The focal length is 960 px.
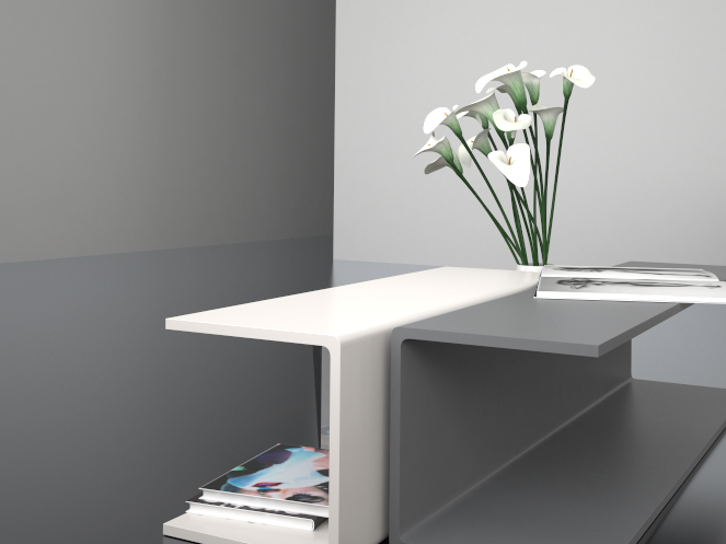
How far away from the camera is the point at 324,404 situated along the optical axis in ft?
5.77

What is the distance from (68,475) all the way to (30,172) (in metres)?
4.42

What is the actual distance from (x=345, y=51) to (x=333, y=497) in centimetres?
490

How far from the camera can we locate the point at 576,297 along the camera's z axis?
168 centimetres

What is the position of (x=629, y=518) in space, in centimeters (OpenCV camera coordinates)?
(40, 37, 148)

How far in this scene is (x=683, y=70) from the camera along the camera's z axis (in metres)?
4.84

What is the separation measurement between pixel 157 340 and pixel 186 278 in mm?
1850

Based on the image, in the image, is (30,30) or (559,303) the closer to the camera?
(559,303)

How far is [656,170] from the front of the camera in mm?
4964

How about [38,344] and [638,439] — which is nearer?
[638,439]

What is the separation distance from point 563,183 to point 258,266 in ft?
5.87

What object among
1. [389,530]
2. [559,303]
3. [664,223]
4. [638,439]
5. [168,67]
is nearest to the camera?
[389,530]

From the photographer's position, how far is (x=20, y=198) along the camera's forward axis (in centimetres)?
576

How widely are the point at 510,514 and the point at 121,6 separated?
5.55 metres

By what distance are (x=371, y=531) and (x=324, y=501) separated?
0.10m

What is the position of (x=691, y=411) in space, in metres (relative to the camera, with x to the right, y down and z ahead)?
(0.72, 0.30, 2.14)

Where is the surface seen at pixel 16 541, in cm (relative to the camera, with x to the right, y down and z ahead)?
(-49, 38, 144)

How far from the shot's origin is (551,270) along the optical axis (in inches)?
79.2

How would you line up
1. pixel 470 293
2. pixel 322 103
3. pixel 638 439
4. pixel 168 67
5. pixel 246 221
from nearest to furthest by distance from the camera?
1. pixel 470 293
2. pixel 638 439
3. pixel 168 67
4. pixel 246 221
5. pixel 322 103

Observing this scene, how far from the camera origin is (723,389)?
2.36 meters

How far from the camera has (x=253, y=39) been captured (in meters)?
7.46

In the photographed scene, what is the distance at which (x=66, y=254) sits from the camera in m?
6.09

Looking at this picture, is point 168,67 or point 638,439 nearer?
point 638,439
